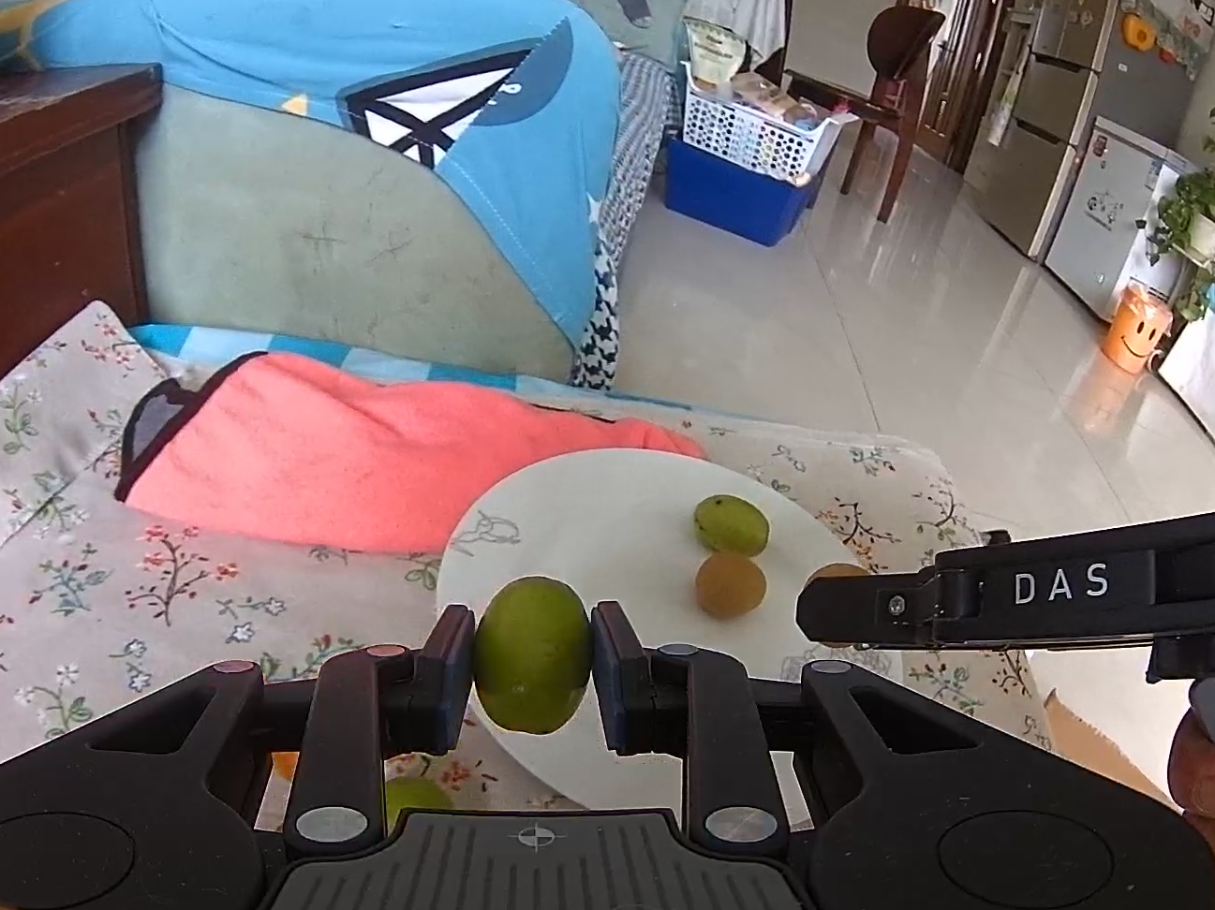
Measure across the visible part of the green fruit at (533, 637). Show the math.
Actual size ≈ 3.3 cm
Opposite edges: (526, 733), (539, 575)
Apparent size = √((539 − 526)² + (733 − 575)²) = 159 px
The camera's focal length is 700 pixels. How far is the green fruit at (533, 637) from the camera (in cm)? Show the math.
Depth = focal length × actual size ÷ apparent size = 700 × 3.3 ÷ 159 = 14.5 cm
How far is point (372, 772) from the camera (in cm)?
6.9
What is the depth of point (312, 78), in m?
0.351
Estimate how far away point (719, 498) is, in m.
0.325
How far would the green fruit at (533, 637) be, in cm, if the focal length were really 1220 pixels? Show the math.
Depth = focal length × actual size ÷ apparent size = 1220 × 3.3 ÷ 159 = 25.3 cm
